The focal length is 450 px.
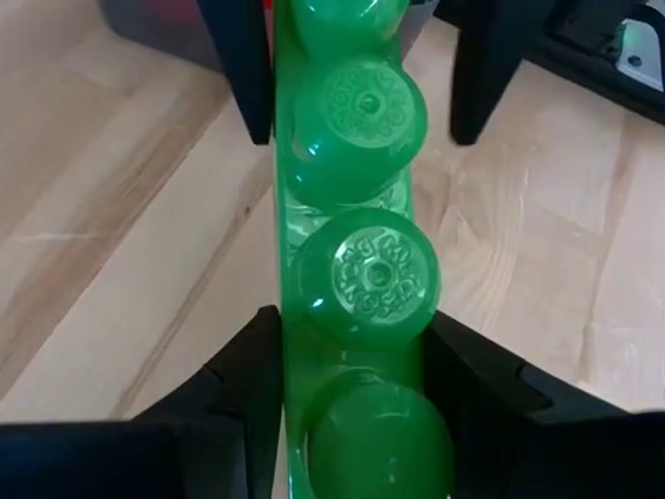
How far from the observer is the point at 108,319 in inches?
7.66

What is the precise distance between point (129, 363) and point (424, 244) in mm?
159

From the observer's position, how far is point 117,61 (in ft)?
0.843

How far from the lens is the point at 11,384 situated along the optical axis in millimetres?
175

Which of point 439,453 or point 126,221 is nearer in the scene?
point 439,453

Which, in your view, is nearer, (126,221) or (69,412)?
(69,412)

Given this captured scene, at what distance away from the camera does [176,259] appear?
0.213 metres

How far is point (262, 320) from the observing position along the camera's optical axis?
0.320ft

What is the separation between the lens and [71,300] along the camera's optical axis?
19.4 centimetres

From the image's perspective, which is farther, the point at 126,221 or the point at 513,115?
the point at 513,115

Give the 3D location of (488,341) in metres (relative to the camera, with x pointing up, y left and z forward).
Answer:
(-0.018, -0.030, 0.089)

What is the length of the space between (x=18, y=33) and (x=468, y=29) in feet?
0.888

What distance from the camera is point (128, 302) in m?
0.199

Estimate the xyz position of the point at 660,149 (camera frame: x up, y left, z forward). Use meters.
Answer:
(0.071, -0.229, 0.327)

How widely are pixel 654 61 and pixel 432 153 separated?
0.603 ft

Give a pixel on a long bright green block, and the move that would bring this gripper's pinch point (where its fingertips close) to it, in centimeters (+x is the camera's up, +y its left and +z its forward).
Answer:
(353, 264), offset (1.7, 0.0, -3.3)

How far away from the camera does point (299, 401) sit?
0.084m

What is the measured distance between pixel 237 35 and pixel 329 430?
0.079 meters
